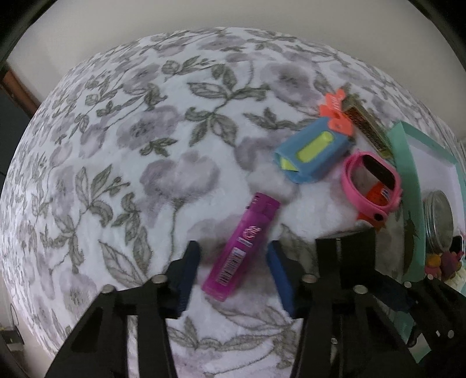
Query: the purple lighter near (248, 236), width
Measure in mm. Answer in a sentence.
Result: The estimated width of the purple lighter near (248, 236) is 19 mm.
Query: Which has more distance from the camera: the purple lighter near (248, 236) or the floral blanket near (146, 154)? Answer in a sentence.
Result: Between the floral blanket near (146, 154) and the purple lighter near (248, 236), the one lying at greater depth is the floral blanket.
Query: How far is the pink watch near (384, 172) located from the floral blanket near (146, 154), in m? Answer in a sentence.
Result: In the real scene, the pink watch near (384, 172) and the floral blanket near (146, 154) are separated by 0.210 m, point to point.
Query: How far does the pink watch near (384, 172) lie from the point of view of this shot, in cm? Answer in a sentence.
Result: The pink watch near (384, 172) is at a depth of 10.7 cm.
